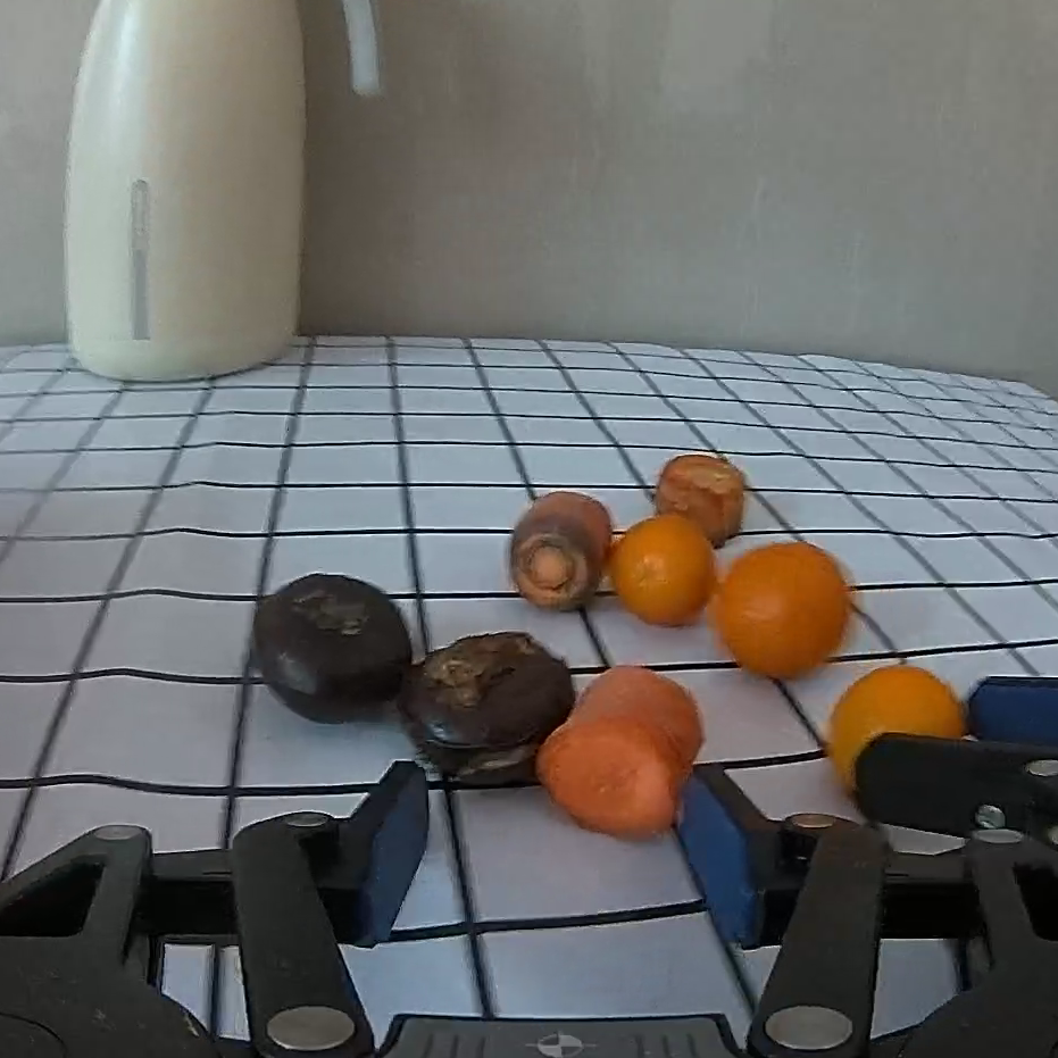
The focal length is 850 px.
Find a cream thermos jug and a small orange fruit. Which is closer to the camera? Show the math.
Cream thermos jug: pixel (185, 135), depth ≈ 33.7 cm
Small orange fruit: pixel (665, 566), depth ≈ 23.3 cm
Comparison: 23.3 < 33.7
Closer to the camera: small orange fruit
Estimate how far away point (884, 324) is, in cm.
58.9
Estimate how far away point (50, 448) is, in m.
0.314
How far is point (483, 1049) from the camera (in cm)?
5.9
